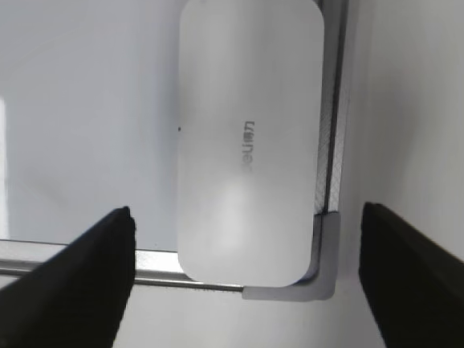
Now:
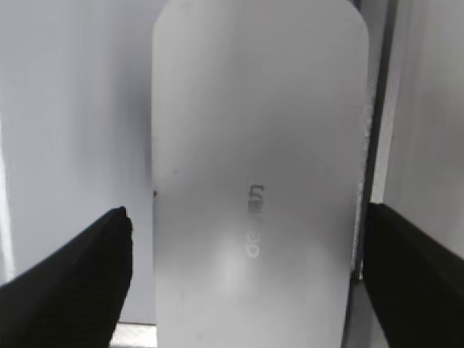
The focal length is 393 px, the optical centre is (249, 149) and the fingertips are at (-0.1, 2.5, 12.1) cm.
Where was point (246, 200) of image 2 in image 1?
[241, 132]
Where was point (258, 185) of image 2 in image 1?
[251, 121]
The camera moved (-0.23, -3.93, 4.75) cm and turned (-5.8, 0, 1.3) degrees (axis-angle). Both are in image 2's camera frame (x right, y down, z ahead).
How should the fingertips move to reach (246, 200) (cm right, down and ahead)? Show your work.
In image 1: (241, 132)
Lens distortion: small
Without the rotation = (241, 132) rotated by (5.8, 0, -1.3) degrees = (240, 92)
Disparity in y = 92 - 200 = -108 px
Pixels from centre = 92 - 149 = -57 px
Depth = (focal length × move down - pixels from centre × move ahead) / disparity = (393 × (-3.93) - (-57) × 4.75) / (-108) = (-1544.49 - (-270.75)) / (-108) = -1273.74 / (-108) = 11.8 cm
Right of the camera = (x - centre x) × depth / focal length = (246 - 249) × 11.8 / 393 = -0.1 cm
Down from the camera = (y - centre y) × depth / focal length = (200 - 149) × 11.8 / 393 = 1.5 cm
From the fingertips = (right, down, depth) - fingertips = (-0.1, 1.5, 11.8) - (-0.1, 2.5, 12.1) = (0.0, -1.0, -0.3) cm
Would the fingertips close on that exact spot? maybe
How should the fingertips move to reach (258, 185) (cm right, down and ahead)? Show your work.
In image 1: (251, 121)
Lens distortion: small
Without the rotation = (251, 121) rotated by (5.8, 0, -1.3) degrees = (250, 81)
Disparity in y = 81 - 185 = -104 px
Pixels from centre = 81 - 149 = -68 px
Depth = (focal length × move down - pixels from centre × move ahead) / disparity = (393 × (-3.93) - (-68) × 4.75) / (-104) = (-1544.49 - (-323)) / (-104) = -1221.49 / (-104) = 11.7 cm
Right of the camera = (x - centre x) × depth / focal length = (258 - 249) × 11.7 / 393 = 0.3 cm
Down from the camera = (y - centre y) × depth / focal length = (185 - 149) × 11.7 / 393 = 1.1 cm
From the fingertips = (right, down, depth) - fingertips = (0.3, 1.1, 11.7) - (-0.1, 2.5, 12.1) = (0.4, -1.4, -0.4) cm
Would the fingertips close on that exact spot? maybe
